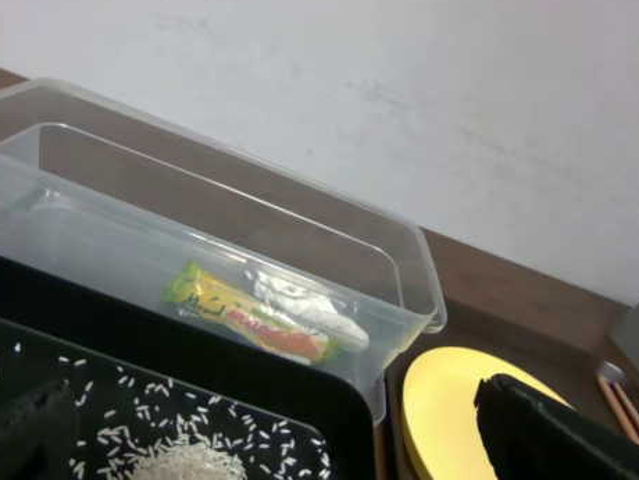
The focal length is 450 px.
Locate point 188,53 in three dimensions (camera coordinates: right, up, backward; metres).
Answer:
(-0.159, 0.224, -0.530)

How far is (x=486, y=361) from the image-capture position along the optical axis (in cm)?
40.3

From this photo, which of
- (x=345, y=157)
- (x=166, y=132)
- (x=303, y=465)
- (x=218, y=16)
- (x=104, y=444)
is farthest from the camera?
(x=345, y=157)

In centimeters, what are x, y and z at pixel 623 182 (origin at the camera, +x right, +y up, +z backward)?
(38.6, 7.3, -61.5)

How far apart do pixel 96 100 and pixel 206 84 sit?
0.772 ft

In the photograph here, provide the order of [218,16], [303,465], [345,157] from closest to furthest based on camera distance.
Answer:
[303,465] < [218,16] < [345,157]

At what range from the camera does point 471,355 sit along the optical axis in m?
0.400

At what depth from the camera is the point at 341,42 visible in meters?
0.526

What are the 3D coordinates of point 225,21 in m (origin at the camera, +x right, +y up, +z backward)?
(-0.109, 0.252, -0.512)

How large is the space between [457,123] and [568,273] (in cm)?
29.0

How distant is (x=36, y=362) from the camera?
24.4 centimetres

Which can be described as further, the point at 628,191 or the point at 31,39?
the point at 628,191

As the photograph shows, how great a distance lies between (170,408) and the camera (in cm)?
25.8

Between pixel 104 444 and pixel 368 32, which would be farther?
pixel 368 32

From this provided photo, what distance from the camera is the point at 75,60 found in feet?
1.741

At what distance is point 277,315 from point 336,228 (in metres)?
0.123

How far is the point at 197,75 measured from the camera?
0.543 meters

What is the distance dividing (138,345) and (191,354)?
0.033m

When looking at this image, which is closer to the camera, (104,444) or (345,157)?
(104,444)

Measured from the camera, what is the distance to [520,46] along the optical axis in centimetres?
53.1

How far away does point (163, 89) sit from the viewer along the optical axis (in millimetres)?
550

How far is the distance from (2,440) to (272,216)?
309 mm

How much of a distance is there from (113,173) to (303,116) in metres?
0.278
